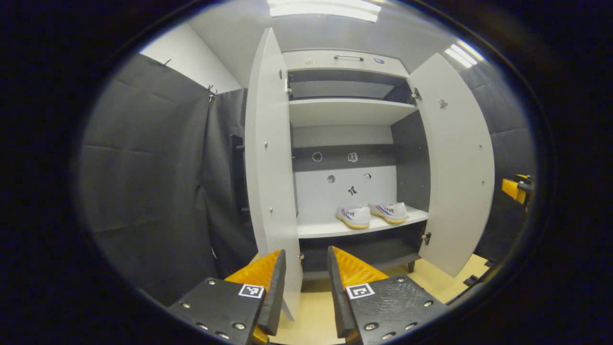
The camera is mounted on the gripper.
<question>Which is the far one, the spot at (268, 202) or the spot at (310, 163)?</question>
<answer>The spot at (310, 163), it's more distant.</answer>
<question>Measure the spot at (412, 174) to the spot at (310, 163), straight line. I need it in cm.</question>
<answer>Best guess: 51.1 centimeters.</answer>
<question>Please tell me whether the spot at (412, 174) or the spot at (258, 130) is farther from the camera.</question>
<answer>The spot at (412, 174) is farther.</answer>
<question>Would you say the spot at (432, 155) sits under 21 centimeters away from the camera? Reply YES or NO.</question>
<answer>NO</answer>
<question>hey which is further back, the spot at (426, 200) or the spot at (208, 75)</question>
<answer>Probably the spot at (208, 75).</answer>
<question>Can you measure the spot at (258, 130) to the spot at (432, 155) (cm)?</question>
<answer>My estimate is 58.0 centimeters.</answer>
